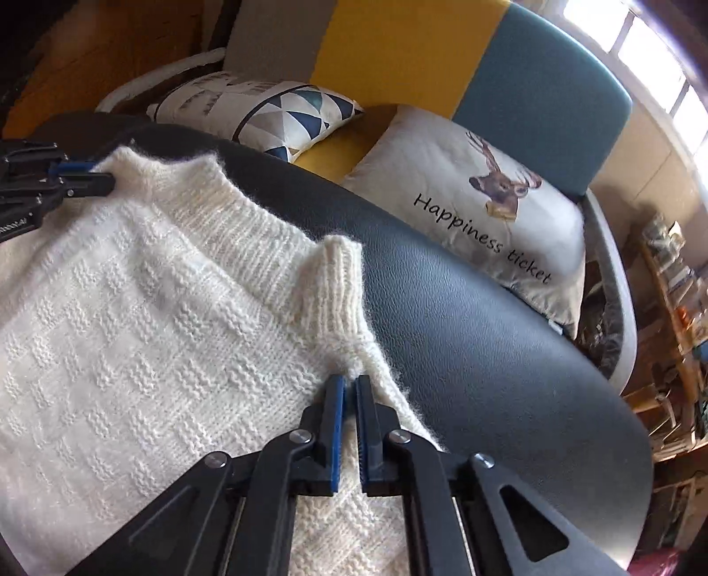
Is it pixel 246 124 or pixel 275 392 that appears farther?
pixel 246 124

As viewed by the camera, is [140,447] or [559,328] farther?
[559,328]

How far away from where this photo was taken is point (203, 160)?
0.15 m

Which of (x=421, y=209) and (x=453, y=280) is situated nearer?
(x=453, y=280)

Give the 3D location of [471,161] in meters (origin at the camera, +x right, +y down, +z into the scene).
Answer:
(0.214, -0.258, 0.390)

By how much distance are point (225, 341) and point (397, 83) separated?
2.168ft

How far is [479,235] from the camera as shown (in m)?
0.40

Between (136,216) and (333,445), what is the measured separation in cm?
18.0

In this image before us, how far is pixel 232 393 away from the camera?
0.11m

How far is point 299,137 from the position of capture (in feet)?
1.42

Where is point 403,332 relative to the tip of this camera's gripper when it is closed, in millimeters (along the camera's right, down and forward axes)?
(29, -24, 20)

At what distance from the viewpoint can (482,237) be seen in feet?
1.30

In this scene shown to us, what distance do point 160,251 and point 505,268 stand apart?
18.43 inches

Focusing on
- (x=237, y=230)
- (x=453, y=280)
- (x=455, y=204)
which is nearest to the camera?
(x=237, y=230)

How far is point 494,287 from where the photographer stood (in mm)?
186

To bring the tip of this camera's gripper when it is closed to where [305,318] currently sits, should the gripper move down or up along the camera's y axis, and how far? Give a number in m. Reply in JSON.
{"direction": "up", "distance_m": 0.032}

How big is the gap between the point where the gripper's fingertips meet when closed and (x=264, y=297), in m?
0.06

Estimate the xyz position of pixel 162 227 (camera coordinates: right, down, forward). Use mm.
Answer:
(-115, -50, 134)

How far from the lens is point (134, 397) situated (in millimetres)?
95

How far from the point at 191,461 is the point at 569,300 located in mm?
560

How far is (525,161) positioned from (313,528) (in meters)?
0.71

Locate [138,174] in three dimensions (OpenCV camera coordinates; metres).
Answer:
(-0.151, -0.097, 0.134)

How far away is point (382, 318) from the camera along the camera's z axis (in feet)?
0.49

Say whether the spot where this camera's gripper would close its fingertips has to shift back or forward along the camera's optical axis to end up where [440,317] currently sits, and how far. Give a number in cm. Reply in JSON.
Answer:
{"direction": "forward", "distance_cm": 3.0}

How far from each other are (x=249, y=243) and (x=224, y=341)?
0.186ft

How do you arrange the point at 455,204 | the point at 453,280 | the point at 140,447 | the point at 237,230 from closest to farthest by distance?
the point at 140,447 < the point at 237,230 < the point at 453,280 < the point at 455,204

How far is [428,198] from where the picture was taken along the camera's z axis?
39.9 cm
